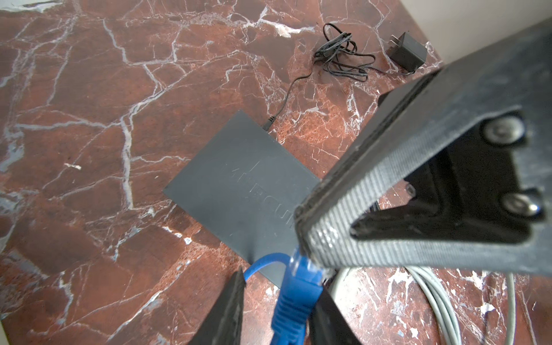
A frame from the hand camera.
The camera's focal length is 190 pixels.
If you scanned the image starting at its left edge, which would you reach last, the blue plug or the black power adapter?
The black power adapter.
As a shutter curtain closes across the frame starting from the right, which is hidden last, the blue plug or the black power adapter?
The blue plug.
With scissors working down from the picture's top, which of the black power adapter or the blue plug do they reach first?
The black power adapter.
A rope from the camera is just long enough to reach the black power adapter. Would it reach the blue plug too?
Yes.
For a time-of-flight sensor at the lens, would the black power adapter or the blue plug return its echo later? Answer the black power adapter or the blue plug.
The black power adapter.
